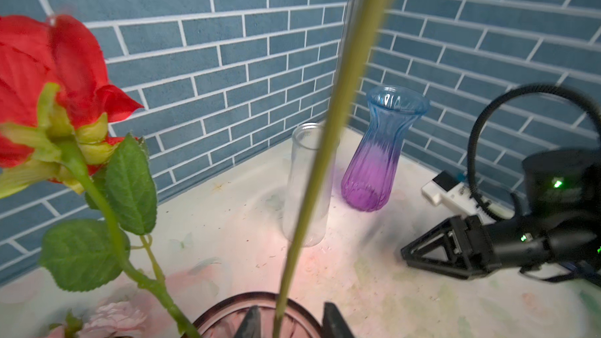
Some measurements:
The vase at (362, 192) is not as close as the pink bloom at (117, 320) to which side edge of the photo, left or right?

left

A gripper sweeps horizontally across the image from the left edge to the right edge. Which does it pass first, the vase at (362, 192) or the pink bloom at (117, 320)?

the pink bloom

